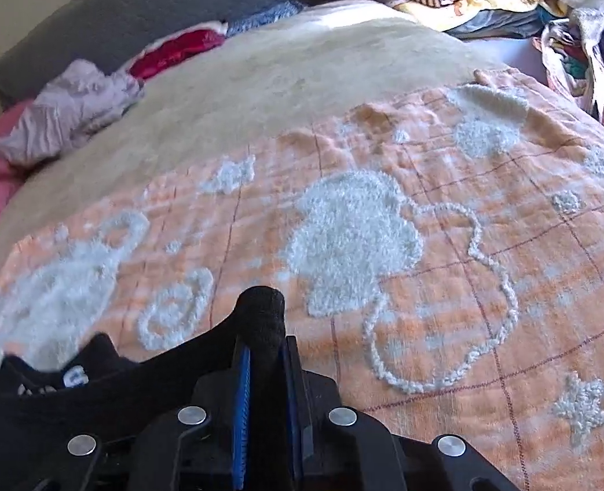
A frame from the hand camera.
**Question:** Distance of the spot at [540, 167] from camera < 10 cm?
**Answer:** Nope

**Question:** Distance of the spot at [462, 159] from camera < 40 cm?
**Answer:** Yep

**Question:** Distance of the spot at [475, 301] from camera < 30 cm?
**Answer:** Yep

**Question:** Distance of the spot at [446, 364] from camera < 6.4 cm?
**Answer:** Nope

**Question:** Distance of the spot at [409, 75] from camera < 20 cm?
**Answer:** Nope

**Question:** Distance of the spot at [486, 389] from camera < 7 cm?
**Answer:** Nope

